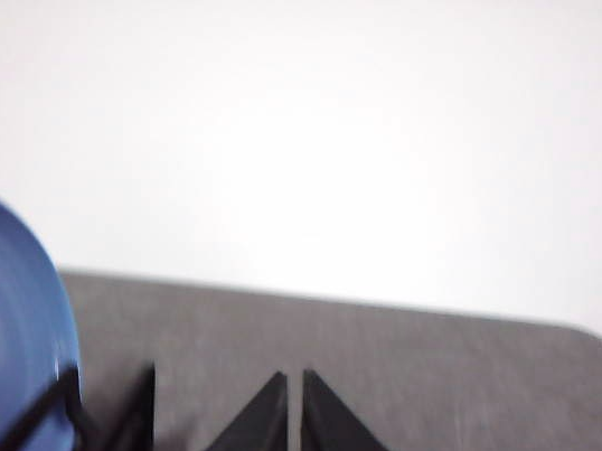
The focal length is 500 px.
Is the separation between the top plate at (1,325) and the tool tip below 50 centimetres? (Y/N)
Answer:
Y
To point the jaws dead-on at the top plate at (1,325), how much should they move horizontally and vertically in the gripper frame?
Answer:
20.0 centimetres left, then 9.1 centimetres down
